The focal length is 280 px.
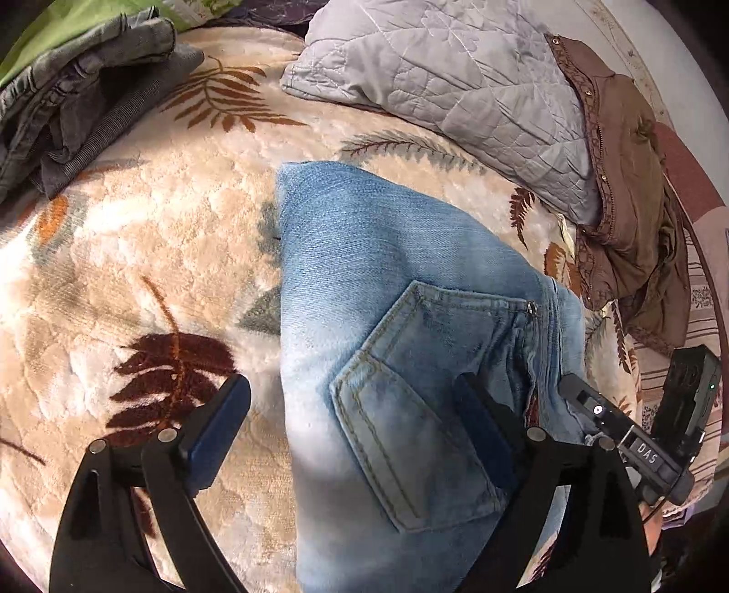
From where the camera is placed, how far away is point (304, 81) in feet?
0.794

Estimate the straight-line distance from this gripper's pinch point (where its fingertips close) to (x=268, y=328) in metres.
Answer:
0.047

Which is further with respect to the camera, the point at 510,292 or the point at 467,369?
the point at 510,292

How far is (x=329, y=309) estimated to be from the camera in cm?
9.7

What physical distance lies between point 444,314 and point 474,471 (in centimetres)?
6.9

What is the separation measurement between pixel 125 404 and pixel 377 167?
0.842ft

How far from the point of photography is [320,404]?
0.270 feet

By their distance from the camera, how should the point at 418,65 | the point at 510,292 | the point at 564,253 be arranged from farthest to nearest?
the point at 564,253, the point at 418,65, the point at 510,292

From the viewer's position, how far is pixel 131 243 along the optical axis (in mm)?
124

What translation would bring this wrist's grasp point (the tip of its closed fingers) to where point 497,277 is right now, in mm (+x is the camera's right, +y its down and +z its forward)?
(82, -46, 8)

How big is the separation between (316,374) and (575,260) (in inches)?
18.93

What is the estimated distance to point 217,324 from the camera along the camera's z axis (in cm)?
13.1

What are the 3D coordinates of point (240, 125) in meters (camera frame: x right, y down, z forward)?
(-0.092, -0.146, 0.192)

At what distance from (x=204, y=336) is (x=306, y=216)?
0.252 ft

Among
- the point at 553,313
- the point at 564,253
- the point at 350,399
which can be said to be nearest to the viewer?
the point at 350,399

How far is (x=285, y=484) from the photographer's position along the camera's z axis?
0.112 m

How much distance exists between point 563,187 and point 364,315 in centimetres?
42.3

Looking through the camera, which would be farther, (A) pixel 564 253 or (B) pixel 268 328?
(A) pixel 564 253

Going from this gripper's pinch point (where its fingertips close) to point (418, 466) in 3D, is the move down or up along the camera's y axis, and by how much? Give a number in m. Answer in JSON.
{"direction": "down", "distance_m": 0.023}

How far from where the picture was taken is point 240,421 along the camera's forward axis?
0.096 meters

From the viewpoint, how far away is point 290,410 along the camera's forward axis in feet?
0.284

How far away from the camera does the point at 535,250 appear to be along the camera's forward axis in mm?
308

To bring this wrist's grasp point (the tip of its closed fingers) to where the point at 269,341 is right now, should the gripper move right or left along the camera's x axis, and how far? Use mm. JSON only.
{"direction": "left", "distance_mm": 41}

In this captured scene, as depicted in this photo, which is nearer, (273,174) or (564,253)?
(273,174)

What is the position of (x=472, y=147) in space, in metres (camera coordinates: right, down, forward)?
(0.165, -0.203, 0.311)

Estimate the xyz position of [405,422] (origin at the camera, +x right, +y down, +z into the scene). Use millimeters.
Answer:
(19, 42, 87)

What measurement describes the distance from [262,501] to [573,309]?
251mm
